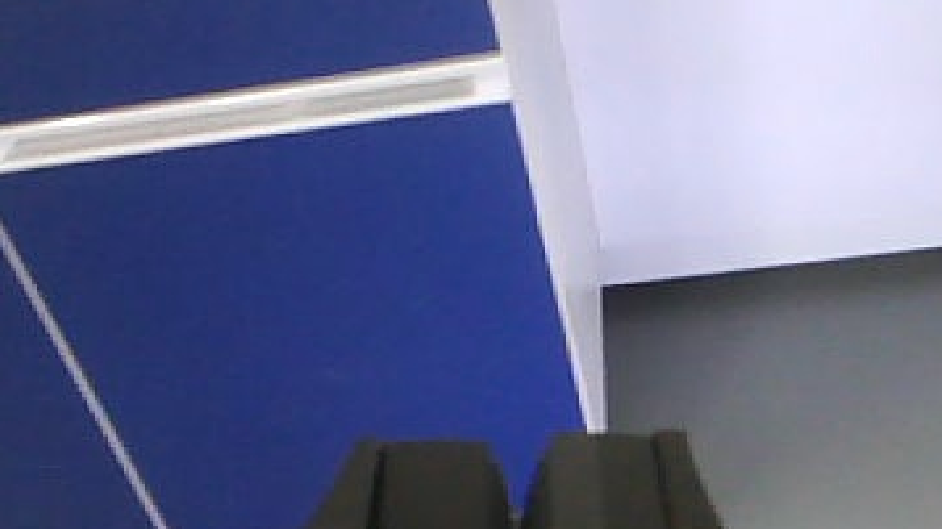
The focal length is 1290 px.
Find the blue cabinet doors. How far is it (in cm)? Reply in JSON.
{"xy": [232, 330], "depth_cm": 100.2}
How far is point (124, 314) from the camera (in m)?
0.996
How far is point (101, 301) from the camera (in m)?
0.989
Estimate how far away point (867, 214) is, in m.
1.341
